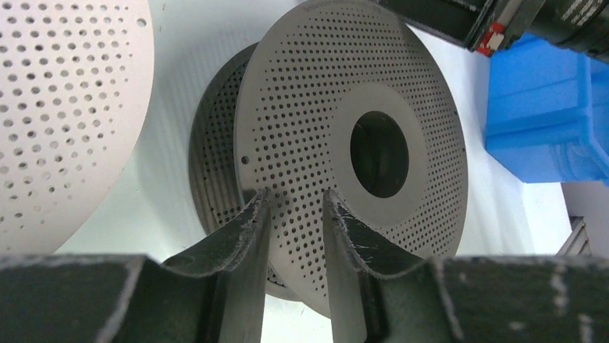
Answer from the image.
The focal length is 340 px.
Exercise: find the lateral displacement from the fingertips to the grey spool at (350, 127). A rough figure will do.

right 3 centimeters

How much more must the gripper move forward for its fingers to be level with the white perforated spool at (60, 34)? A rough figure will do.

approximately 2 centimeters

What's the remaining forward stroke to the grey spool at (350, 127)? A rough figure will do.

approximately 5 centimeters

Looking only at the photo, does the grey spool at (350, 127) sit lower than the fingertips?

no

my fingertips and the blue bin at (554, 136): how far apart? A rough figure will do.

approximately 36 centimeters

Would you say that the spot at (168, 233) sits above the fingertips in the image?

no

